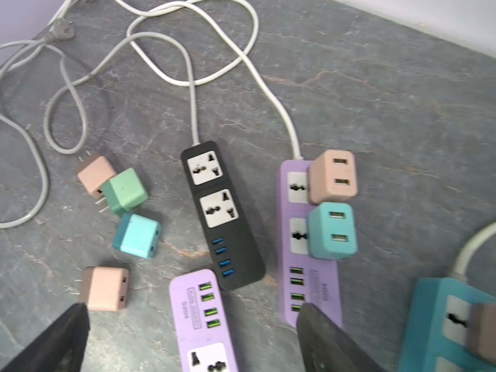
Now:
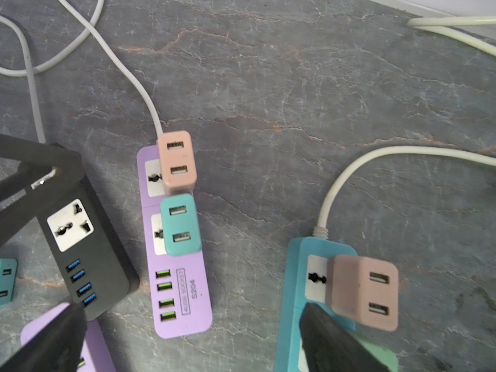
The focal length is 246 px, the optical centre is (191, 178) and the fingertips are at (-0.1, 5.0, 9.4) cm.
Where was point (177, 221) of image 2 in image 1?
[335, 224]
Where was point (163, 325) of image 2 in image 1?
[292, 315]
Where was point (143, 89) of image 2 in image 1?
[285, 113]
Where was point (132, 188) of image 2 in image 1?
[264, 192]
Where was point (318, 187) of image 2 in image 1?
[454, 235]
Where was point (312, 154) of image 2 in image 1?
[449, 203]
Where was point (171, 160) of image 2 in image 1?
[336, 173]
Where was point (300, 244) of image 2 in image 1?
[439, 283]
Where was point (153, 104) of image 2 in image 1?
[293, 126]
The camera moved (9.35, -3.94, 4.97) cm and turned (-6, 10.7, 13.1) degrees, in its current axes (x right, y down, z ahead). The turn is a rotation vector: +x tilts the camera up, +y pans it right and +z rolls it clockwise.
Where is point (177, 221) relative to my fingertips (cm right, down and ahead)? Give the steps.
Same point in image 1: (335, 224)
Lens distortion: small
With the camera's turn undone = (335, 224) rotated by (6, -10.7, -13.1) degrees = (281, 169)
Shift in x = 281 - 177 = 104 px
Pixels from centre = 281 - 191 = 90 px
Depth = (focal length * move right - pixels from centre * move ahead) / shift = (246 * 9.35 - 90 * 4.97) / 104 = (2300.1 - 447.3) / 104 = 1852.8 / 104 = 17.8 cm
Right of the camera = (x - centre x) * depth / focal length = (177 - 191) * 17.8 / 246 = -1.0 cm
Down from the camera = (y - centre y) * depth / focal length = (221 - 178) * 17.8 / 246 = 3.1 cm
Offset = (right, down, depth) - fingertips = (-1.0, 3.1, 17.8) - (-0.1, 5.0, 9.4) = (-0.9, -1.9, 8.4) cm
Between the fingers? no
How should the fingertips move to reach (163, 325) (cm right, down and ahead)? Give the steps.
Same point in image 1: (292, 315)
Lens distortion: small
With the camera's turn undone = (292, 315) rotated by (6, -10.7, -13.1) degrees = (261, 258)
Shift in x = 261 - 163 = 98 px
Pixels from centre = 261 - 191 = 70 px
Depth = (focal length * move right - pixels from centre * move ahead) / shift = (246 * 9.35 - 70 * 4.97) / 98 = (2300.1 - 347.9) / 98 = 1952.2 / 98 = 19.9 cm
Right of the camera ≈ -2.3 cm
Down from the camera ≈ 11.2 cm
Offset = (right, down, depth) - fingertips = (-2.3, 11.2, 19.9) - (-0.1, 5.0, 9.4) = (-2.2, 6.2, 10.5) cm
Between the fingers? no
